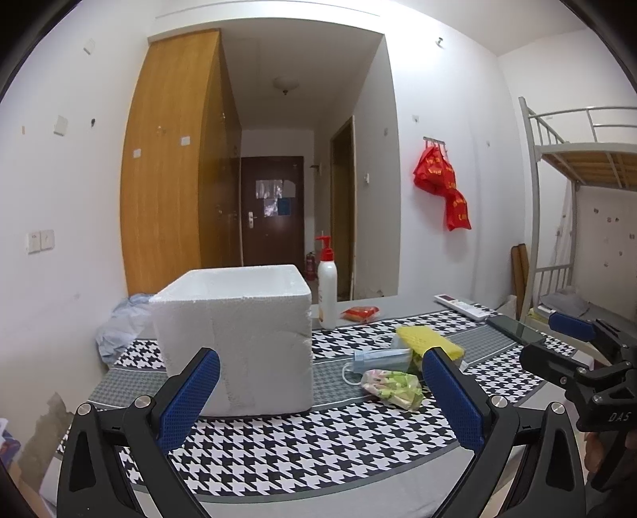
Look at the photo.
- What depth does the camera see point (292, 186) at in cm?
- Roughly 379.2cm
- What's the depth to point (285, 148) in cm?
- Roughly 363.0cm
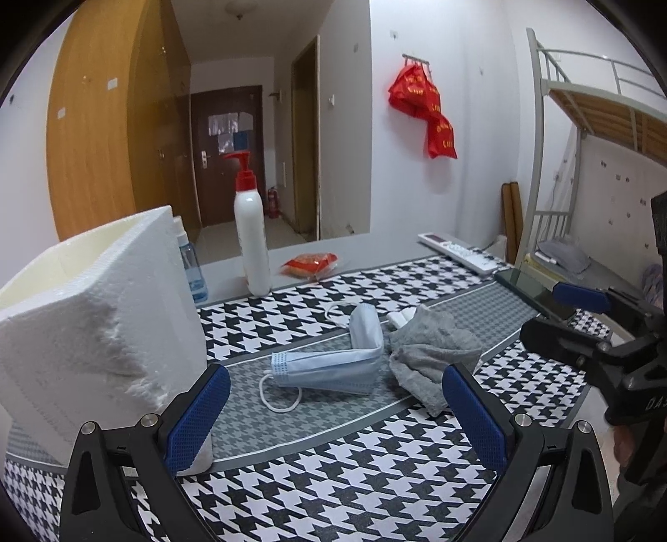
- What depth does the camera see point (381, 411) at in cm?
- Roughly 19.7cm
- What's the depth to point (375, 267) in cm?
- Roughly 43.0cm
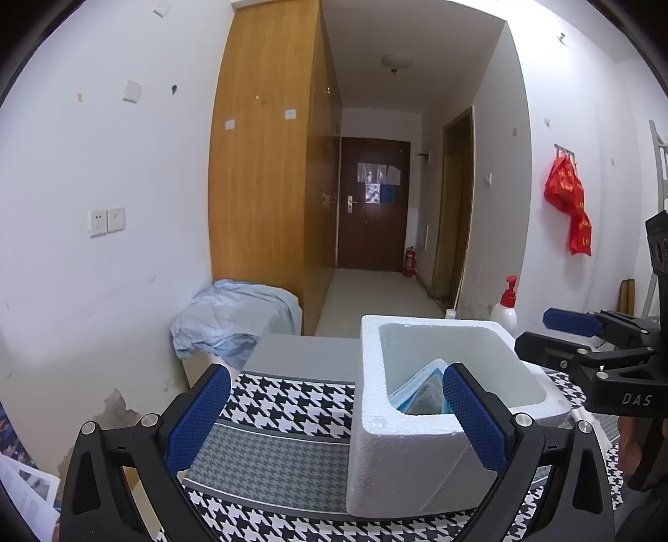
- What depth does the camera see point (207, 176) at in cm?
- Roughly 124.4cm
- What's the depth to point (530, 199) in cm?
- Roughly 107.8cm
